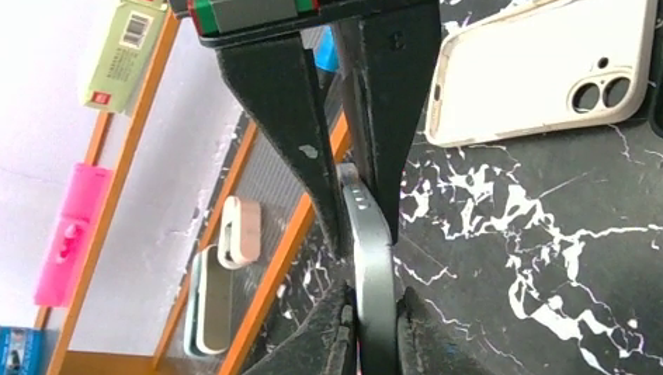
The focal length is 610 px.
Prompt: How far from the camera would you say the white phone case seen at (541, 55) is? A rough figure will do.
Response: 33 centimetres

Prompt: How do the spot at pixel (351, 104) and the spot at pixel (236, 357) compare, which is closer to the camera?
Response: the spot at pixel (351, 104)

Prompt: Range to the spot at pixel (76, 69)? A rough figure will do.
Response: 68 centimetres

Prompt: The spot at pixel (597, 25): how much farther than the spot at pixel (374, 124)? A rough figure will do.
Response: 13 centimetres

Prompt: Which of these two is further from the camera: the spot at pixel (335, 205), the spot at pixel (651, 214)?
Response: the spot at pixel (651, 214)

